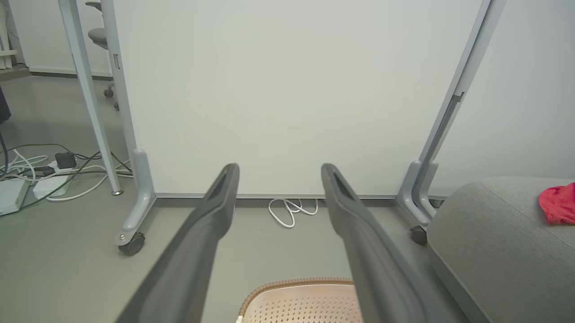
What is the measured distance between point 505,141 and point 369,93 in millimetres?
631

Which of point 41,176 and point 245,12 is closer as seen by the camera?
point 245,12

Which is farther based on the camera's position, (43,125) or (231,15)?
(43,125)

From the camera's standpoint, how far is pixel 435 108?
0.730 meters

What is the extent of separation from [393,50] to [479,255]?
55.8 centimetres

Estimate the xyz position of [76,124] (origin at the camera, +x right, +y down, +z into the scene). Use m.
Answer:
(-1.305, -0.188, 1.306)

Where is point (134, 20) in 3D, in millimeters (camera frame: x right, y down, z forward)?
(-370, -325, 515)

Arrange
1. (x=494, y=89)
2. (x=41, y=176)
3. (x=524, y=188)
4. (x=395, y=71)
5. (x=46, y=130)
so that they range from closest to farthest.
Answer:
(x=524, y=188), (x=395, y=71), (x=494, y=89), (x=41, y=176), (x=46, y=130)

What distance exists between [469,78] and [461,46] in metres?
0.116

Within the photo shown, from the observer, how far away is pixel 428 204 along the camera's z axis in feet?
2.858

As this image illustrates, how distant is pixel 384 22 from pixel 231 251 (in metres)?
0.787

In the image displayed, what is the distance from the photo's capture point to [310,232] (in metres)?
0.777

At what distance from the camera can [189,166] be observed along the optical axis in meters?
0.714

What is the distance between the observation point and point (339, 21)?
0.571 meters

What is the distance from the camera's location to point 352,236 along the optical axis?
73mm

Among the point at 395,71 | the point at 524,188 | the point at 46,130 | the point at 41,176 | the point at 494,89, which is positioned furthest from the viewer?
the point at 46,130

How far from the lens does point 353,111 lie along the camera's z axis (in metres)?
0.697

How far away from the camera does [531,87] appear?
724mm

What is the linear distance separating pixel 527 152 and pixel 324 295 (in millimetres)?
1041

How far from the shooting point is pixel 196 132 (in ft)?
2.176

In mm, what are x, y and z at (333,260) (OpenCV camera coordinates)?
(144, 331, 684)

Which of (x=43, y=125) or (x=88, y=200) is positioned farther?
(x=43, y=125)

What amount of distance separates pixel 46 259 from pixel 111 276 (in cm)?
20.9
